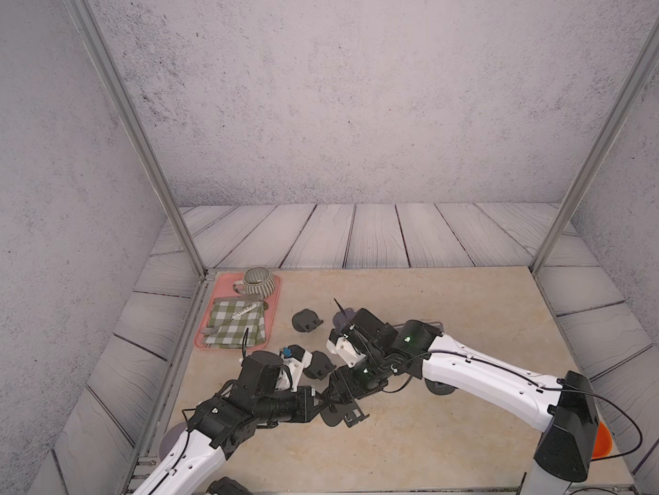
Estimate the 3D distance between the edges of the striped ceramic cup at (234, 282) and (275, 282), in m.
0.130
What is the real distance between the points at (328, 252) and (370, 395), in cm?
65.0
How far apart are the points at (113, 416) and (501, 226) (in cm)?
119.5
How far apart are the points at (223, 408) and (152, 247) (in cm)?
63.3
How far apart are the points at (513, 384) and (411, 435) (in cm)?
46.3
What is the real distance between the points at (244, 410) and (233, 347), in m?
0.472
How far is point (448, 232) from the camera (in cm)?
116.5
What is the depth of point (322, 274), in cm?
122.8
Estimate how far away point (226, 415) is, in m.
0.535
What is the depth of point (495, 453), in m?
0.838
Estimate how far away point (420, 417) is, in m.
0.899
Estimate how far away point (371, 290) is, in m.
1.186
